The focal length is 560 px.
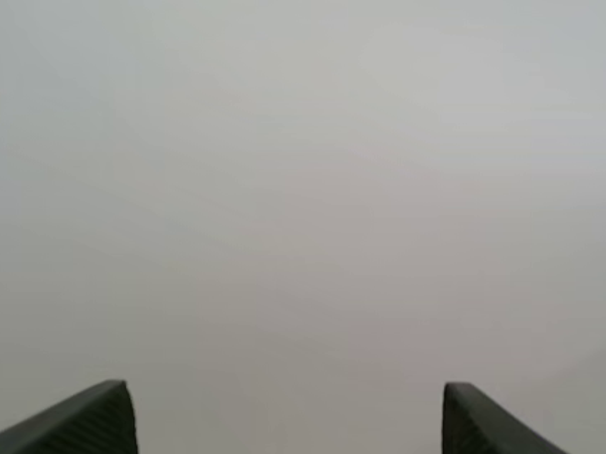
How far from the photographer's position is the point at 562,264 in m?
0.38

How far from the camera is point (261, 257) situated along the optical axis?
1.321ft

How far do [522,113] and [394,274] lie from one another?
143mm

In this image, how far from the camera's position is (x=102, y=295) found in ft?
1.37

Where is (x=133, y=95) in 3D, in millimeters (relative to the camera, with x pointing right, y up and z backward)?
(-119, 93, -411)

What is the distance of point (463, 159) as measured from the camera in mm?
384

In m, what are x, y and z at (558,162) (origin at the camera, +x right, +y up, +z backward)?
(0.179, 0.045, -0.378)

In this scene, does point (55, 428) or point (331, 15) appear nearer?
point (55, 428)

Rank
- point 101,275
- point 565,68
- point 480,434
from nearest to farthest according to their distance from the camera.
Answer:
point 480,434
point 565,68
point 101,275

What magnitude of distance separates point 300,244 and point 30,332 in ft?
0.70

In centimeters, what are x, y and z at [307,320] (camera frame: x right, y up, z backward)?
(0.4, -6.8, -40.2)

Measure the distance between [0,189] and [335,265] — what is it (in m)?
0.25

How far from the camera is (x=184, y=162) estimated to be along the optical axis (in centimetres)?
40.6

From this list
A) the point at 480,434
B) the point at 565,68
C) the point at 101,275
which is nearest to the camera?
the point at 480,434

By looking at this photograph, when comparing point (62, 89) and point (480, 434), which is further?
point (62, 89)

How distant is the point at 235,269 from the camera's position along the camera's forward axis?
0.41m

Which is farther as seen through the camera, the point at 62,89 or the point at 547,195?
the point at 62,89

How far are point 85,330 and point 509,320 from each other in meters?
0.31

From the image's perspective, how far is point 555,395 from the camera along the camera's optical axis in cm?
39.0

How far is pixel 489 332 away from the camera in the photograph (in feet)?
1.28

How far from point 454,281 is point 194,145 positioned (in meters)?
0.21

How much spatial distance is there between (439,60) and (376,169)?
0.09m

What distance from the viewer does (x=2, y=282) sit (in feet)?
1.40
